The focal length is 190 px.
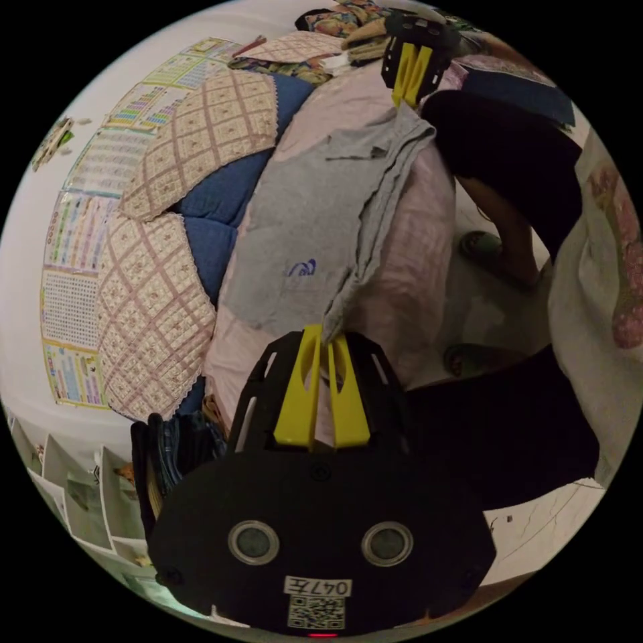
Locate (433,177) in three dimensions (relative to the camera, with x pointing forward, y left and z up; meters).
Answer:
(0.313, -0.260, 0.351)

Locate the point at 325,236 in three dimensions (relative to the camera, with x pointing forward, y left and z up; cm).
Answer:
(39.0, -0.6, 20.0)

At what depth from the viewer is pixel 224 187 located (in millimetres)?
735

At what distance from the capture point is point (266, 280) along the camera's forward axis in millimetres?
541

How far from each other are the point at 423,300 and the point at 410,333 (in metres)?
0.077

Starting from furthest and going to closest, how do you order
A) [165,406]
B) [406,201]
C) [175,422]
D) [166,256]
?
[165,406]
[166,256]
[175,422]
[406,201]

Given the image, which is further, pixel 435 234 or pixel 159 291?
pixel 159 291

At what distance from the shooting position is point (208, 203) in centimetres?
74.9

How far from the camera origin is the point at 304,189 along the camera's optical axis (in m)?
0.478

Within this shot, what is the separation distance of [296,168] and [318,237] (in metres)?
0.405

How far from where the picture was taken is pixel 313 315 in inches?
15.37

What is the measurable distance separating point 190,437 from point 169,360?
1.521ft

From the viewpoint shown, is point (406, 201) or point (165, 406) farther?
point (165, 406)

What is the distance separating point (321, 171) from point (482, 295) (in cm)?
84.3

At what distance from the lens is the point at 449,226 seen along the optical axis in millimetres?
359

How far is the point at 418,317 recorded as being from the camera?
370 mm

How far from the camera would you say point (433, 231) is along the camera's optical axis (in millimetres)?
333

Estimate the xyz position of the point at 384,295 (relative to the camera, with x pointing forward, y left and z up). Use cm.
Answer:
(32.8, -11.2, 5.5)

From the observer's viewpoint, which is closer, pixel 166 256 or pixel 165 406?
pixel 166 256

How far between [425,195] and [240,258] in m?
0.712

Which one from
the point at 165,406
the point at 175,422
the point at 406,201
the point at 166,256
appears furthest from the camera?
the point at 165,406

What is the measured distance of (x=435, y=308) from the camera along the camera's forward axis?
39.3 cm

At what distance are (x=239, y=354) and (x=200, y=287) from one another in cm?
45.8
